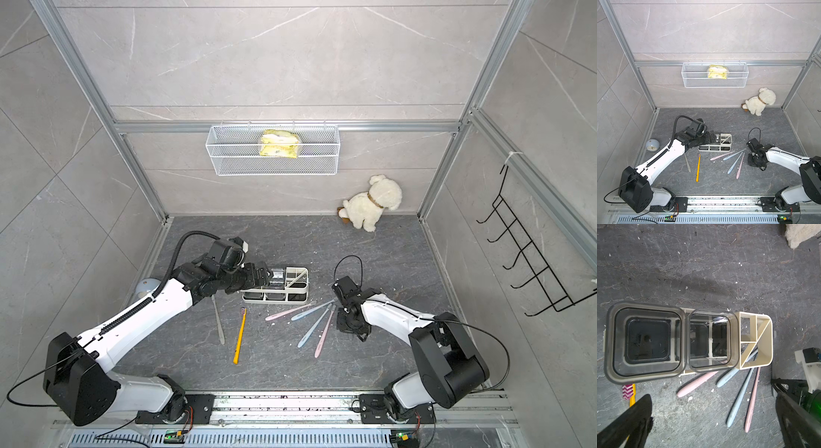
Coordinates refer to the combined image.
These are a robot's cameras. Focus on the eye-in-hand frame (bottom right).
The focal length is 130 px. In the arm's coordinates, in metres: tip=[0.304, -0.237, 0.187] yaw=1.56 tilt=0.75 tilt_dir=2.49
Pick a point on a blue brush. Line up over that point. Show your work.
Blue brush: pixel (726, 379)
Where the gripper would land: (672, 368)
Offset right in the picture ~ 0.123 m
Offset up in the picture ~ -0.033 m
Picture right, in the arm's axes = (cos(yaw), sin(yaw)) = (cos(1.56), sin(1.56)) = (0.011, 1.000)
Picture up, in the arm's axes = (-sin(yaw), cos(yaw)) = (-1.000, 0.011)
Move = offset right * picture right + offset up * picture up = 0.123 * (0.011, 1.000) + (-0.033) * (-1.000, 0.011) = (0.034, 0.123) m
New position = tip + move = (0.304, -0.237) + (0.034, 0.123) = (0.338, -0.114) m
Length of the move = sqrt(0.034**2 + 0.123**2) = 0.128 m
Lined up to begin with (within 0.02 m)? 0.128 >= 0.02, so no
